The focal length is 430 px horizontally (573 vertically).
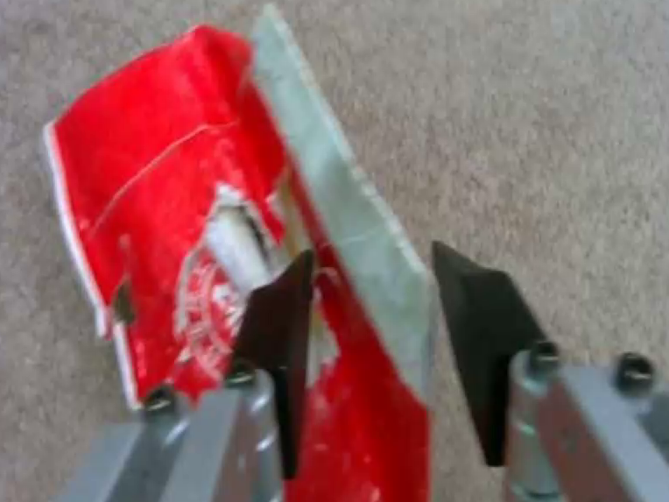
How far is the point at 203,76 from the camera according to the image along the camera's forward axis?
5.80 inches

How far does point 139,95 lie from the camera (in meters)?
0.146

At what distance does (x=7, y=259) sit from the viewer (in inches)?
6.07

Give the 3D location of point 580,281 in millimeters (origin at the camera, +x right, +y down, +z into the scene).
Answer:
(108, 10, 187)

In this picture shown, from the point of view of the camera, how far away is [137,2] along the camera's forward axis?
0.203 metres

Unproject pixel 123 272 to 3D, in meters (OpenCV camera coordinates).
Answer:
(-0.068, 0.005, 0.140)

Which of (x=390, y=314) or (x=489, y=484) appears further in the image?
(x=489, y=484)

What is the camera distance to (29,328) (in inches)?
5.83

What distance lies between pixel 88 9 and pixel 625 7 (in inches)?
11.94

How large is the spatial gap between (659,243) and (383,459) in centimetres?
17.1

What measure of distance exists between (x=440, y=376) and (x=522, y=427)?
0.290 feet

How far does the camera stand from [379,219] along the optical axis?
11.1 cm

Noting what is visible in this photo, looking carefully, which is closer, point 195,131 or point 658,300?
point 195,131

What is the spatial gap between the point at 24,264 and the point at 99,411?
0.166 ft

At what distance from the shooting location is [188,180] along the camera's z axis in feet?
0.454

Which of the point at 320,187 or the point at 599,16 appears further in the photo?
the point at 599,16

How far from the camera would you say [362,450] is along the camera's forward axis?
0.118 metres

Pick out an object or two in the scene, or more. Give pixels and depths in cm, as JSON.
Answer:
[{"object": "red snack packet", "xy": [185, 210], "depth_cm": 13.7}]
